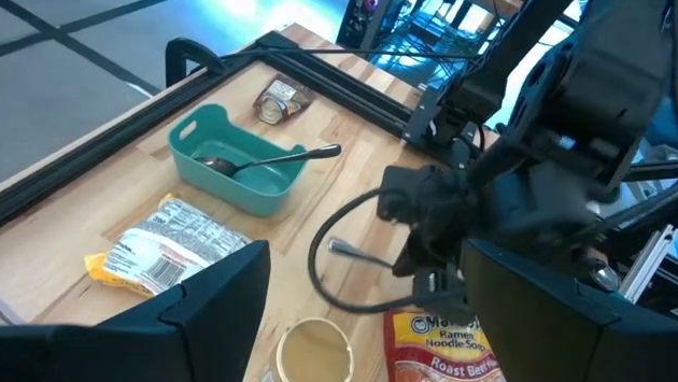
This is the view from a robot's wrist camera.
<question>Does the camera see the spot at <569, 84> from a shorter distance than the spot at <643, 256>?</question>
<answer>Yes.</answer>
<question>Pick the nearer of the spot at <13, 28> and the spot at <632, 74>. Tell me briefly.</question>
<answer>Closer: the spot at <632, 74></answer>
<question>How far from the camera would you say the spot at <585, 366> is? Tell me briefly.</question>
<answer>Around 2.4in.</answer>
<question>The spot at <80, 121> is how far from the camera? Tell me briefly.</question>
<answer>The spot at <80, 121> sits about 57.6in away.</answer>
